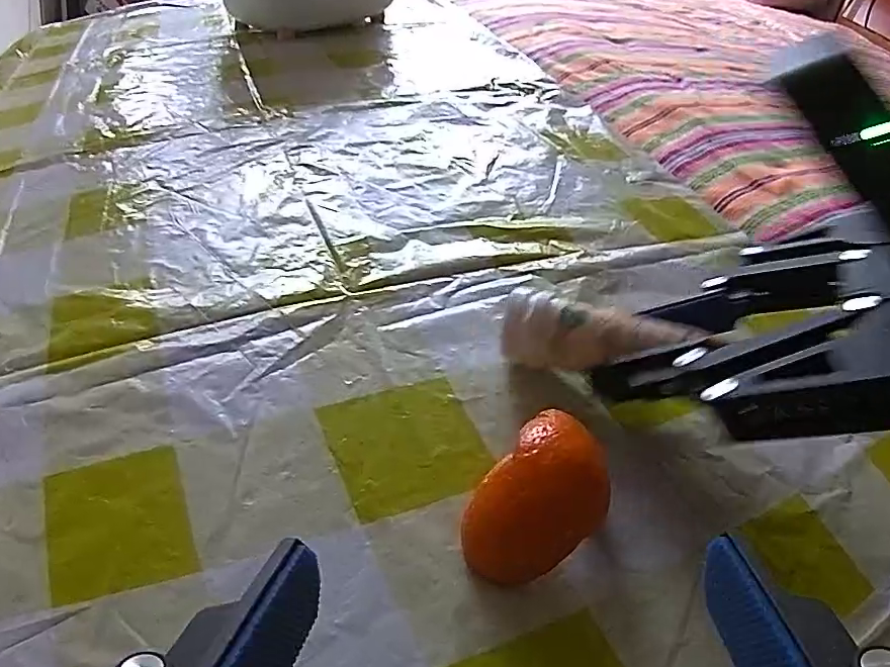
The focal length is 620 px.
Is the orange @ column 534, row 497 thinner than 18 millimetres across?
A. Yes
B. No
B
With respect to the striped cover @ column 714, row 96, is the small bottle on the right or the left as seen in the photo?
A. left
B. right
A
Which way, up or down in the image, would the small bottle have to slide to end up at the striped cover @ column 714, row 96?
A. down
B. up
B
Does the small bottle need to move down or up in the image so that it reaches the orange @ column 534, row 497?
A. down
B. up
A
